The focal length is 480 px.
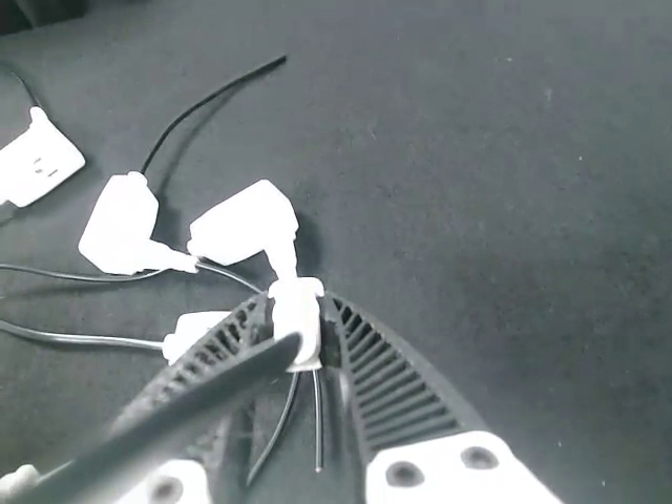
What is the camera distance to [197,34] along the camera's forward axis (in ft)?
1.10

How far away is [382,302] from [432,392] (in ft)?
0.45

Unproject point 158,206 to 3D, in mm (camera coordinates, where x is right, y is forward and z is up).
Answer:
(-99, 276, 22)

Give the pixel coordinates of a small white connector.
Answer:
[299,334]

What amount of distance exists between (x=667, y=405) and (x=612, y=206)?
9.2 centimetres

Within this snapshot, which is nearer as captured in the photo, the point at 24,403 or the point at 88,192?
the point at 24,403

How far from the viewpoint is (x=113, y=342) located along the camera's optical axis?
0.801 feet

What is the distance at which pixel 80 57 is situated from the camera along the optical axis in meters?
0.35

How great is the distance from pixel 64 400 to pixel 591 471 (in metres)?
0.24

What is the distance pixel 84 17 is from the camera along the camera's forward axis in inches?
14.52

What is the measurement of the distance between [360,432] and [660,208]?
0.21 m

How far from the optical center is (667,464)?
18.2 centimetres

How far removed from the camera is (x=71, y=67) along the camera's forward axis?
0.34 metres

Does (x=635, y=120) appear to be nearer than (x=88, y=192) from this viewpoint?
Yes

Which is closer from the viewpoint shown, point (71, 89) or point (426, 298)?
point (426, 298)

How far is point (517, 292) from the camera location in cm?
22.0

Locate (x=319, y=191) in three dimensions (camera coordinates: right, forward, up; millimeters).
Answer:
(-6, 262, 29)

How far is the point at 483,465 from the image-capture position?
3.04 inches
